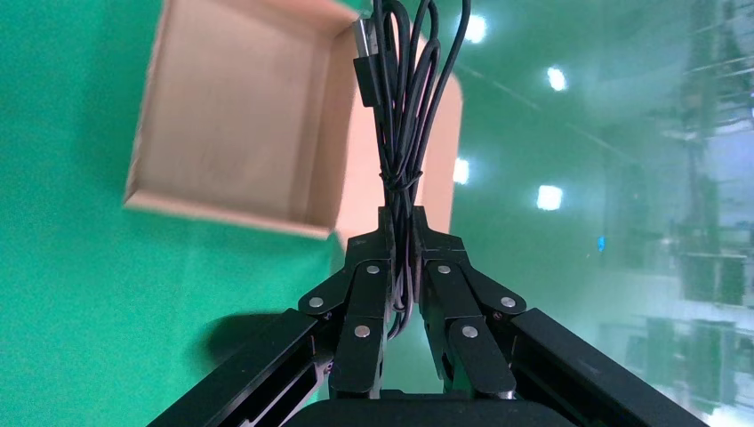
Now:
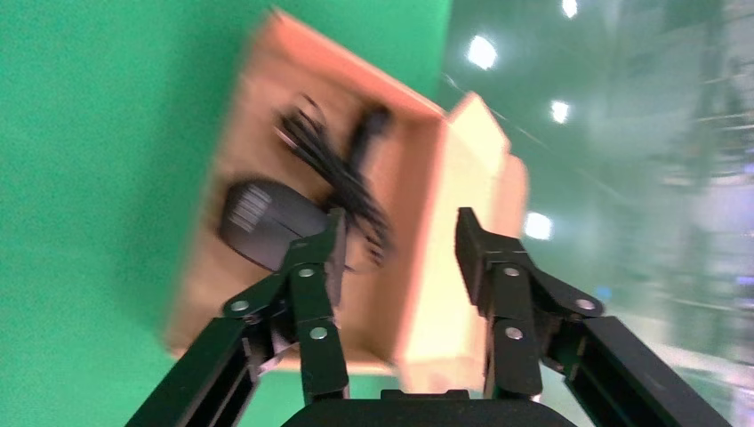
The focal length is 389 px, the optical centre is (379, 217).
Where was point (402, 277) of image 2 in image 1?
[333, 156]
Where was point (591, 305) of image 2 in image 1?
on the gripper
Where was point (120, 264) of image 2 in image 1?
[62, 137]
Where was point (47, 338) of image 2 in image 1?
[4, 195]
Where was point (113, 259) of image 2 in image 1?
[55, 132]
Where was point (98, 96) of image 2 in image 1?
out of view
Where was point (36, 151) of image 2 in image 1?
out of view
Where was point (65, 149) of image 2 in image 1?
out of view
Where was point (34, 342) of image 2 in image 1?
out of view
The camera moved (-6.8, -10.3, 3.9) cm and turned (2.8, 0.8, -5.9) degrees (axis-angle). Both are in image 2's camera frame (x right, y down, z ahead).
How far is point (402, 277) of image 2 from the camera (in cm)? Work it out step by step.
Same point in image 1: (333, 156)
Lens distortion: small
Corrected for the turn = (333, 156) rotated by (-2.8, -0.8, 5.9) degrees = (333, 171)
Shift in y = 171 - 277 = -106 px
Pixels from centre = 171 - 217 = -46 px
Depth = (focal length · move down - pixels from centre · move ahead) / shift = (389 · (-10.3) - (-46) · 3.9) / (-106) = (-4006.7 - (-179.4)) / (-106) = -3827.3 / (-106) = 36.1 cm
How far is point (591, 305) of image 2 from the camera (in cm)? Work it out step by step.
Same point in image 1: it moves with the camera, so can't triangulate
Depth ≈ 10.6 cm
